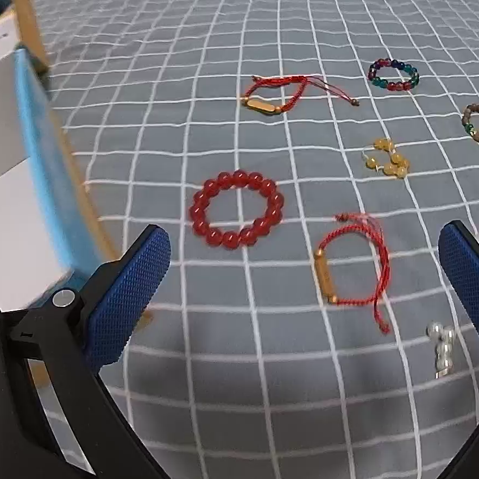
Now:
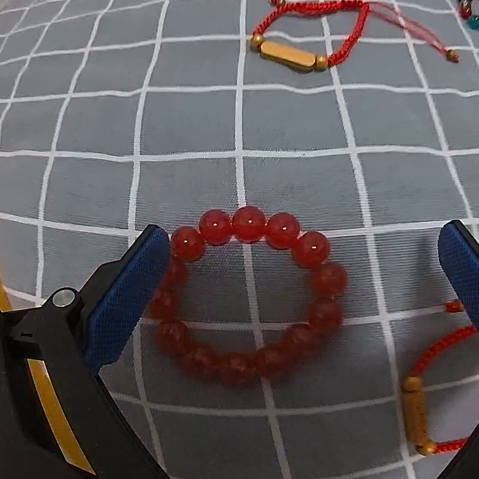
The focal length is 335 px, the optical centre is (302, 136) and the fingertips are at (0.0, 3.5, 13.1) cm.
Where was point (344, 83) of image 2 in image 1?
[289, 119]
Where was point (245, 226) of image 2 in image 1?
[238, 179]
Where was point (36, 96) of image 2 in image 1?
[121, 125]
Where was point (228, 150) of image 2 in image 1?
[231, 149]
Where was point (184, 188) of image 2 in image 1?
[210, 165]
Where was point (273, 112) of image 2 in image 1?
[253, 133]
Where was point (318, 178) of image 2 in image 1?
[272, 160]
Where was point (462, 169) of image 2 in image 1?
[350, 157]
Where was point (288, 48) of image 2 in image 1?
[261, 103]
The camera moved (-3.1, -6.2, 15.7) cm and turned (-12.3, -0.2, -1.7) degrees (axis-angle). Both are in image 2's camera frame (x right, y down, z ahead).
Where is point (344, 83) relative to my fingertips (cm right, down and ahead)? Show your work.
Same point in image 1: (289, 119)
Lens distortion: small
Corrected for the turn = (289, 119) rotated by (12.3, 0.2, 1.7) degrees = (291, 45)
Parallax in x = 291 - 344 = -53 px
Pixels from centre = 291 - 302 = -11 px
Depth = (focal length * move right - pixels from centre * move ahead) / parallax = (335 * (-3.1) - (-11) * 15.7) / (-53) = (-1038.5 - (-172.7)) / (-53) = -865.8 / (-53) = 16.3 cm
Right of the camera = (x - centre x) * depth / focal length = (344 - 302) * 16.3 / 335 = 2.0 cm
Down from the camera = (y - centre y) * depth / focal length = (83 - 136) * 16.3 / 335 = -2.6 cm
Offset = (right, down, depth) - fingertips = (2.0, -2.6, 16.3) - (0.0, 3.5, 13.1) = (2.0, -6.1, 3.2) cm
Between the fingers? no
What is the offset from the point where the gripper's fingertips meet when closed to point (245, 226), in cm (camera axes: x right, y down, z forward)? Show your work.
Same point in image 1: (238, 179)
Lens distortion: small
Corrected for the turn = (238, 179) rotated by (12.3, 0.2, 1.7) degrees = (239, 105)
Parallax in y = 105 - 226 = -121 px
Pixels from centre = 105 - 136 = -31 px
Depth = (focal length * move down - pixels from centre * move ahead) / parallax = (335 * (-6.2) - (-31) * 15.7) / (-121) = (-2077 - (-486.7)) / (-121) = -1590.3 / (-121) = 13.1 cm
Right of the camera = (x - centre x) * depth / focal length = (245 - 302) * 13.1 / 335 = -2.2 cm
Down from the camera = (y - centre y) * depth / focal length = (226 - 136) * 13.1 / 335 = 3.5 cm
Offset = (right, down, depth) - fingertips = (-2.2, 3.5, 13.1) - (0.0, 3.5, 13.1) = (-2.2, 0.0, 0.0) cm
Between the fingers? maybe
